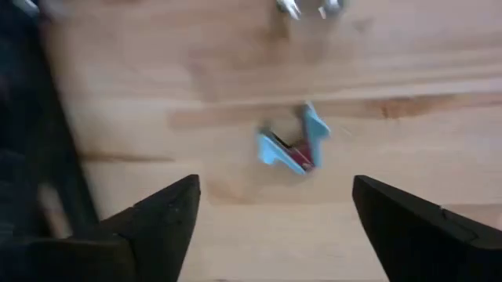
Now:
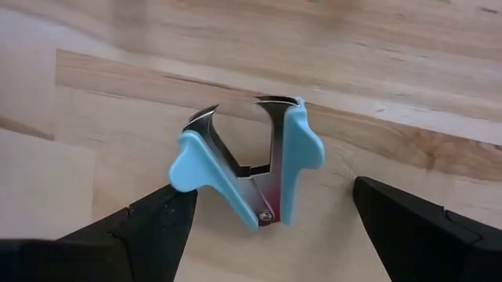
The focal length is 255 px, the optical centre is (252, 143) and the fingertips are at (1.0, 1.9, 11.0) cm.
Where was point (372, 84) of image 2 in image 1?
[344, 82]
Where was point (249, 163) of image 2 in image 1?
[291, 141]
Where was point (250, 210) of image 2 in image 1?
[298, 165]
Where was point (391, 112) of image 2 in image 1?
[356, 93]
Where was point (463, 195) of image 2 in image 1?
[407, 127]
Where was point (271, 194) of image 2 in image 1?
[307, 154]
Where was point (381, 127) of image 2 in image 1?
[353, 103]
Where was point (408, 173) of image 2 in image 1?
[375, 123]
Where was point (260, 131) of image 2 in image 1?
[291, 123]
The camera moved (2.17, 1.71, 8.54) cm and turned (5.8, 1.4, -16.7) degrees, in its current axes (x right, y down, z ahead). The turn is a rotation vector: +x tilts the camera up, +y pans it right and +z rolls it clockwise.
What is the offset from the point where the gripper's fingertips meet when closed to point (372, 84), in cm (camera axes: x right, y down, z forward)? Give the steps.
In image 1: (344, 82)
Lens distortion: small
Corrected for the turn = (344, 82) rotated by (-5.8, -1.4, 16.7) degrees = (346, 136)
Shift in y = 136 - 84 = 52 px
Pixels from centre = 136 - 143 = -7 px
Depth = (focal length * move down - pixels from centre * move ahead) / shift = (255 * 1.71 - (-7) * 8.54) / 52 = (436.05 - (-59.78)) / 52 = 495.83 / 52 = 9.5 cm
Right of the camera = (x - centre x) * depth / focal length = (372 - 252) * 9.5 / 255 = 4.5 cm
Down from the camera = (y - centre y) * depth / focal length = (84 - 143) * 9.5 / 255 = -2.2 cm
Offset = (right, down, depth) - fingertips = (4.5, -2.2, 9.5) - (1.0, 1.9, 11.0) = (3.5, -4.1, -1.5) cm
Would closing now pinch that exact spot? no
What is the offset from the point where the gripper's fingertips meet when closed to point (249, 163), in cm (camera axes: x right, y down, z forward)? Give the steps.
In image 1: (291, 141)
Lens distortion: small
Corrected for the turn = (291, 141) rotated by (-5.8, -1.4, 16.7) degrees = (280, 177)
Shift in x = 280 - 249 = 31 px
Pixels from centre = 280 - 252 = 28 px
Depth = (focal length * move right - pixels from centre * move ahead) / shift = (255 * 2.17 - 28 * 8.54) / 31 = (553.35 - 239.12) / 31 = 314.23 / 31 = 10.1 cm
Right of the camera = (x - centre x) * depth / focal length = (249 - 252) * 10.1 / 255 = -0.1 cm
Down from the camera = (y - centre y) * depth / focal length = (163 - 143) * 10.1 / 255 = 0.8 cm
Offset = (right, down, depth) - fingertips = (-0.1, 0.8, 10.1) - (1.0, 1.9, 11.0) = (-1.1, -1.1, -0.9) cm
Would closing now pinch that exact spot? maybe
